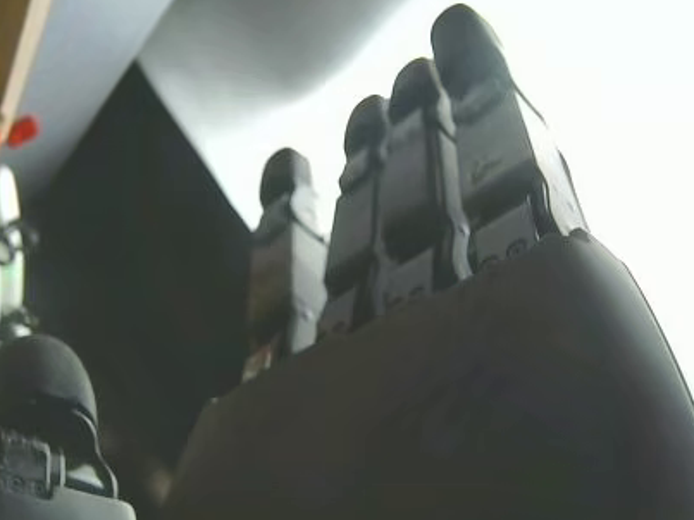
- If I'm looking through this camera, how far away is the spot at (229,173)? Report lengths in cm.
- 75.2 cm
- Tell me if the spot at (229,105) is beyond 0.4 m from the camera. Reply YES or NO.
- YES
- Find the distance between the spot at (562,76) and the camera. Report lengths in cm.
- 44.4 cm
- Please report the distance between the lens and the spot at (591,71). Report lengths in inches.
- 17.0 in
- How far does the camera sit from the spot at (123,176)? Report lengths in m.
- 0.791 m
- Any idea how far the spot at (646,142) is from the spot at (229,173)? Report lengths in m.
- 0.493 m
